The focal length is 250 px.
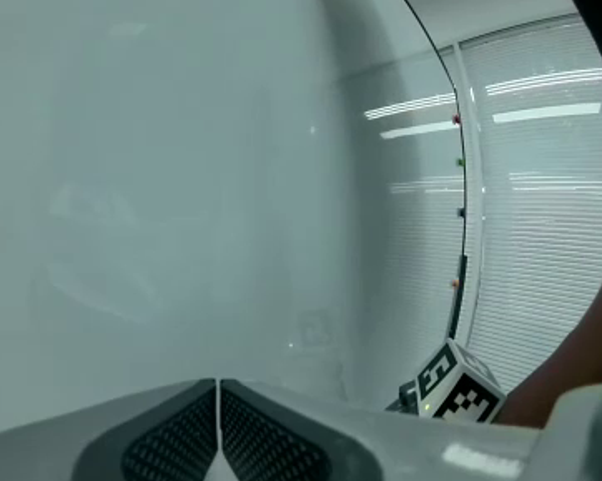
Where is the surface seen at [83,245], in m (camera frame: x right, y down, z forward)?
(-0.163, 0.002, 0.144)

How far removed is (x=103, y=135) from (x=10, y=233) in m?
0.11

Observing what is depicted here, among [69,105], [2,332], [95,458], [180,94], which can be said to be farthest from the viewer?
[180,94]

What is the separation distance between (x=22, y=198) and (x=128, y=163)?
9.3 centimetres

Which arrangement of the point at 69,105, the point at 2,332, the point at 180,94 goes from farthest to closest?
the point at 180,94 > the point at 69,105 > the point at 2,332

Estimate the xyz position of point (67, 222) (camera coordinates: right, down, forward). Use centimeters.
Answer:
(-17.2, -1.7, 13.4)

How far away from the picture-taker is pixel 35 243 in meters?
0.12

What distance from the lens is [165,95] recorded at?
0.20 metres

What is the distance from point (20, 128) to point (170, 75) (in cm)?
14.9

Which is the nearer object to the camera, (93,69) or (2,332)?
(2,332)

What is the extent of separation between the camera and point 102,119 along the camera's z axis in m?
0.16

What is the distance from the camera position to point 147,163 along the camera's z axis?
0.610 ft

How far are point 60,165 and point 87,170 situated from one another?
22mm

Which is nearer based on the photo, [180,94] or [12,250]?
[12,250]

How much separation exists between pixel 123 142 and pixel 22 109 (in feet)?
0.30

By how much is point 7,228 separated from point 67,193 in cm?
5.5

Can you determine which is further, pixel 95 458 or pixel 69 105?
pixel 69 105

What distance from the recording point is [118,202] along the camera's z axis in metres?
0.17

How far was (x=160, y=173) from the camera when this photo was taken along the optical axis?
195 millimetres

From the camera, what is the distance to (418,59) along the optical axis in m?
0.43

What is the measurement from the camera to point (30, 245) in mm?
113

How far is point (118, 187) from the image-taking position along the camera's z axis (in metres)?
0.17

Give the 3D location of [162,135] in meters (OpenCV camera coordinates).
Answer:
(-0.121, -0.100, 0.196)
